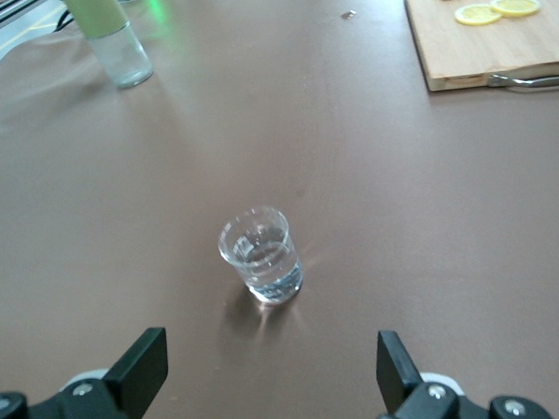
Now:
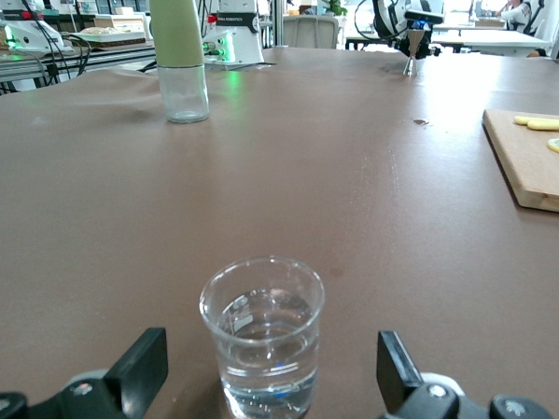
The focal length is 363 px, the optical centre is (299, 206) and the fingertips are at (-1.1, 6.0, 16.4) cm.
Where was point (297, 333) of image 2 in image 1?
[281, 247]
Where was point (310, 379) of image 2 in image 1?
[296, 267]
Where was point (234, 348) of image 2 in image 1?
[248, 269]
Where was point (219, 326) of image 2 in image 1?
[235, 259]
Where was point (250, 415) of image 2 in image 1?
[270, 298]
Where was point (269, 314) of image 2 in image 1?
[261, 240]
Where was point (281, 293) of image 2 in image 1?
[263, 227]
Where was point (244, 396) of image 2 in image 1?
[264, 289]
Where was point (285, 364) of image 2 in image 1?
[280, 265]
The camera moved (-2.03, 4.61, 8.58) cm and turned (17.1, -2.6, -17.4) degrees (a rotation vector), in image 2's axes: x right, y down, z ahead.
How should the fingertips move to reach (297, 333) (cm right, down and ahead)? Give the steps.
Match in image 1: (281, 247)
Lens distortion: small
With the camera's turn undone = (281, 247) rotated by (-17.1, 2.6, 17.4) degrees = (267, 357)
Disparity in x = 267 − 297 = -30 px
Pixels from centre = 267 − 299 = -32 px
Depth = (focal length × move right − pixels from centre × move ahead) ÷ disparity = (363 × (-2.03) − (-32) × 8.58) ÷ (-30) = (-736.89 − (-274.56)) ÷ (-30) = -462.33 ÷ (-30) = 15.4 cm
Right of the camera = (x − centre x) × depth ÷ focal length = (297 − 299) × 15.4 ÷ 363 = -0.1 cm
Down from the camera = (y − centre y) × depth ÷ focal length = (333 − 206) × 15.4 ÷ 363 = 5.4 cm
Offset = (right, down, depth) − fingertips = (-0.1, 5.4, 15.4) − (-1.1, 6.0, 16.4) = (1.0, -0.6, -1.0) cm
Between the fingers? yes
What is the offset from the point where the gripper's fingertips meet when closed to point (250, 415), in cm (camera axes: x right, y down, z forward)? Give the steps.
Match in image 1: (270, 298)
Lens distortion: small
With the camera's turn undone = (270, 298) rotated by (-17.1, 2.6, 17.4) degrees = (237, 411)
Disparity in x = 237 − 250 = -13 px
Pixels from centre = 237 − 299 = -62 px
Depth = (focal length × move right − pixels from centre × move ahead) ÷ disparity = (363 × (-2.03) − (-62) × 8.58) ÷ (-13) = (-736.89 − (-531.96)) ÷ (-13) = -204.93 ÷ (-13) = 15.8 cm
Right of the camera = (x − centre x) × depth ÷ focal length = (250 − 299) × 15.8 ÷ 363 = -2.1 cm
Down from the camera = (y − centre y) × depth ÷ focal length = (415 − 206) × 15.8 ÷ 363 = 9.1 cm
Offset = (right, down, depth) − fingertips = (-2.1, 9.1, 15.8) − (-1.1, 6.0, 16.4) = (-1.0, 3.1, -0.6) cm
Between the fingers? no
